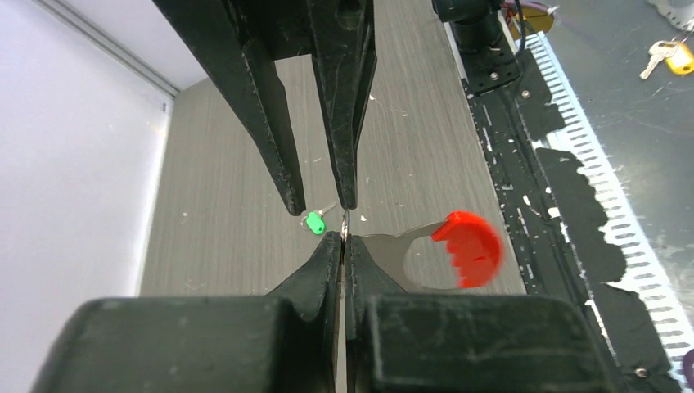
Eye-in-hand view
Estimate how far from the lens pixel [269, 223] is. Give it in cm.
About 62.6 centimeters
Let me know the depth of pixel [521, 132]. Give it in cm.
About 47.6 centimeters
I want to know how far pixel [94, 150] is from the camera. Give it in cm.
About 75.4 centimeters
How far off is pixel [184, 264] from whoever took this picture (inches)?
About 27.1 inches
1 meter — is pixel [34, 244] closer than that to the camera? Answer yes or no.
Yes
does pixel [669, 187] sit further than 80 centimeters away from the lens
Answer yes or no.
No
